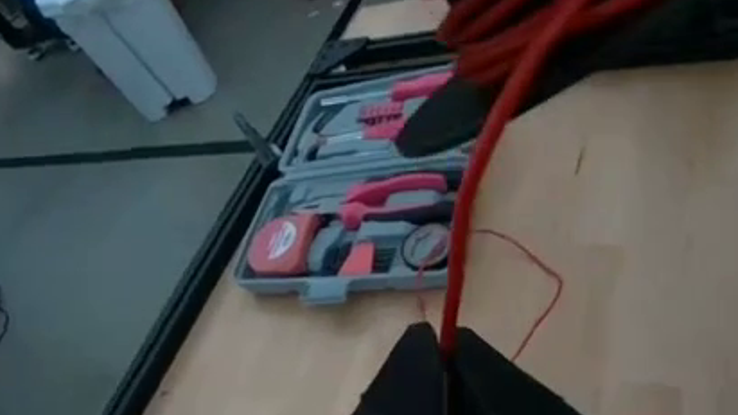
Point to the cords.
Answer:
(465, 232)

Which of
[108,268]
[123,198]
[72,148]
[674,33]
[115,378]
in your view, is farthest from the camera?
[72,148]

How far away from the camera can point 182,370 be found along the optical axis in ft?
1.581

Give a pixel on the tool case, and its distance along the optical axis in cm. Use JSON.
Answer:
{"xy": [354, 223], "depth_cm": 49.1}

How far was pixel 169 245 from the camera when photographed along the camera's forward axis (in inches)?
80.91

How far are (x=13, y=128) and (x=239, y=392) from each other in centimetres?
358.9

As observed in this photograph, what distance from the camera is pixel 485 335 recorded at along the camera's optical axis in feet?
1.278

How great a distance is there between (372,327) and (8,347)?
6.766ft

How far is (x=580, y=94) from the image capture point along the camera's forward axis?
515 mm

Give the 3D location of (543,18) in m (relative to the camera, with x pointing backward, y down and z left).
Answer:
(-0.079, -0.025, -0.023)

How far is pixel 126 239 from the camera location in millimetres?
2190

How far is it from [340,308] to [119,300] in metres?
1.709

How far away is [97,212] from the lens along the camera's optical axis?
2.408 meters

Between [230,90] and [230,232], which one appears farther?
[230,90]

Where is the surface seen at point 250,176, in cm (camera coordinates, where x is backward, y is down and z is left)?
(-59.7, -3.0, 11.9)

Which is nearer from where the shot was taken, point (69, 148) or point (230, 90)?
point (230, 90)

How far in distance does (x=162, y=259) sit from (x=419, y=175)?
1.704 meters

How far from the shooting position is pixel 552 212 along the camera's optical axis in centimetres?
43.8

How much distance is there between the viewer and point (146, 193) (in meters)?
2.357
